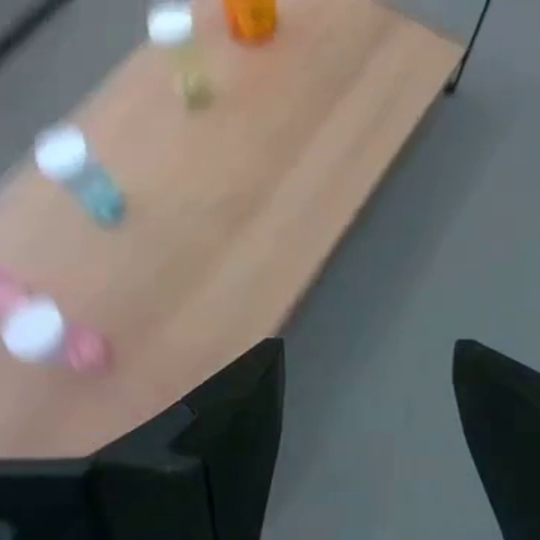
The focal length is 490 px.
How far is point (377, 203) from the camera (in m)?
0.36
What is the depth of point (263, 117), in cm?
33.3
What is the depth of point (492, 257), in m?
0.35
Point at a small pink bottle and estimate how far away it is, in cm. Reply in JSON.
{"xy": [44, 339], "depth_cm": 21.3}
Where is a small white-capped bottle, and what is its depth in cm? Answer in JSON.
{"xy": [68, 164], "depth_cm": 24.7}
